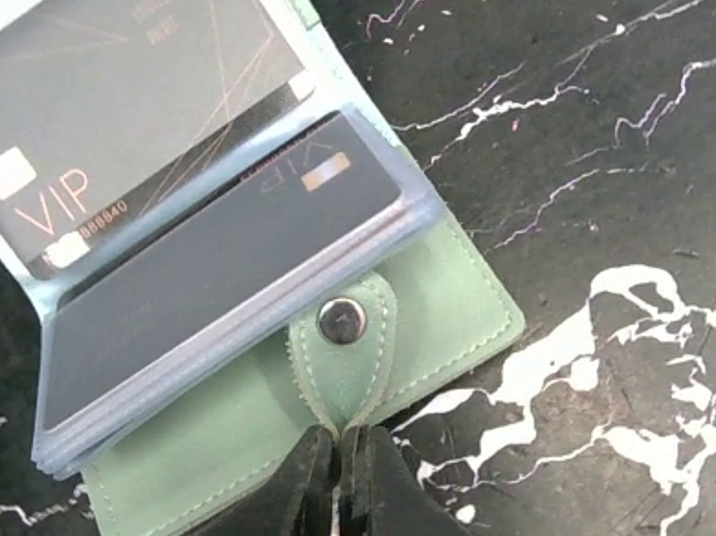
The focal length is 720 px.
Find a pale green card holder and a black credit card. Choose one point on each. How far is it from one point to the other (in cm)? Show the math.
Pale green card holder: at (436, 303), depth ≈ 16.4 cm
Black credit card: at (116, 89), depth ≈ 17.5 cm
Gap in the image plane ≈ 9.4 cm
Depth gap = 17.5 − 16.4 = 1.1 cm
Total distance = √(gap in the image plane² + depth gap²) = √(9.4² + 1.1²) = 9.5 cm
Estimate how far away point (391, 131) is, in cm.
18.5
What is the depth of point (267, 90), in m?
0.176
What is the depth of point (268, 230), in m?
0.152
